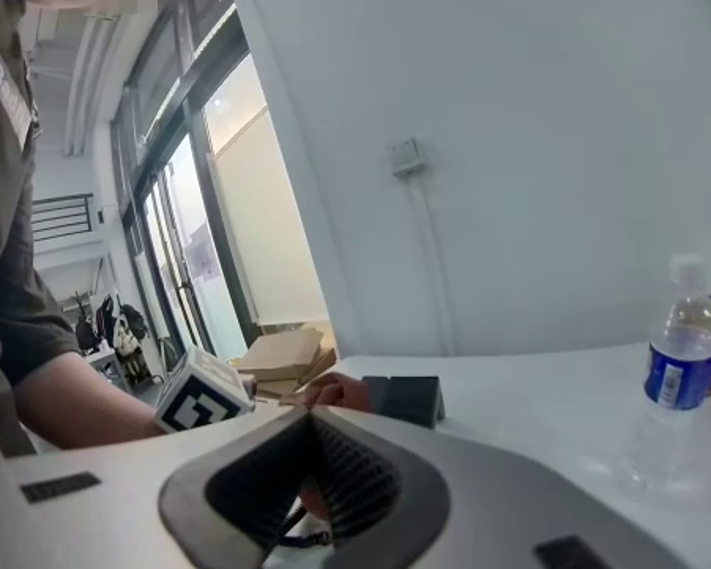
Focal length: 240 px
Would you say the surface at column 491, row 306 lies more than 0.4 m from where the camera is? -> yes
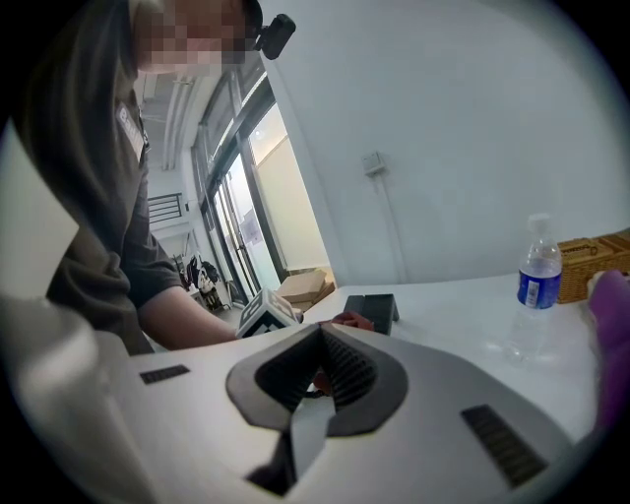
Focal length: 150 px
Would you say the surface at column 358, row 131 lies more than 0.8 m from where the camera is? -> no
